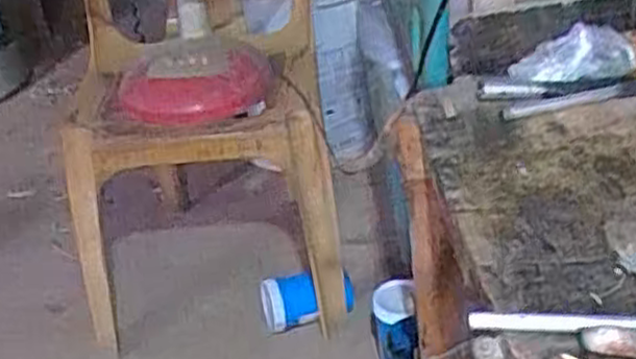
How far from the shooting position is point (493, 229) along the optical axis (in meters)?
0.651

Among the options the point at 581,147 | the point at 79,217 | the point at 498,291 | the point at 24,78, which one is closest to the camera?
the point at 498,291

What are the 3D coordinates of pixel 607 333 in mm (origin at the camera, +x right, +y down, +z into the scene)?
(190, 101, 521)

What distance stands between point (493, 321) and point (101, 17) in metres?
1.016

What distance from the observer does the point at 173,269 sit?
1.661 m

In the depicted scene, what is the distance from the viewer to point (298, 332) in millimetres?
1329

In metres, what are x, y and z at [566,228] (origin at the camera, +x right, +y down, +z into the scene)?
(0.201, 0.039, 0.642)

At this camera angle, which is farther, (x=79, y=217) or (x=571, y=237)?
(x=79, y=217)

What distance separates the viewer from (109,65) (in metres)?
1.420

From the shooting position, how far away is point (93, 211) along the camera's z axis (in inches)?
48.09

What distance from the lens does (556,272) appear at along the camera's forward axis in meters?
0.597

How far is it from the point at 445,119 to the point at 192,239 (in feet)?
3.142

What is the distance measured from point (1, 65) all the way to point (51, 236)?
2.084ft

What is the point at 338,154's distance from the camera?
1.747m

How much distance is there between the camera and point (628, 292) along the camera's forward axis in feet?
1.876

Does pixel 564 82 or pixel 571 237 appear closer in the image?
pixel 571 237

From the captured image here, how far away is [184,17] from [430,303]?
0.663 m

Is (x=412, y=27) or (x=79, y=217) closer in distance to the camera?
(x=412, y=27)

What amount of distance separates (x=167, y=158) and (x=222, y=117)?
0.100m

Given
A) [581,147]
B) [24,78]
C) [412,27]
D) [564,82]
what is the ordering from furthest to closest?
1. [24,78]
2. [412,27]
3. [564,82]
4. [581,147]

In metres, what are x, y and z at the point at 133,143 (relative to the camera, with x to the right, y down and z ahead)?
(-0.251, -0.049, 1.098)

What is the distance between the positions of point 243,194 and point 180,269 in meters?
0.208

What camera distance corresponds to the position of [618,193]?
0.670 m
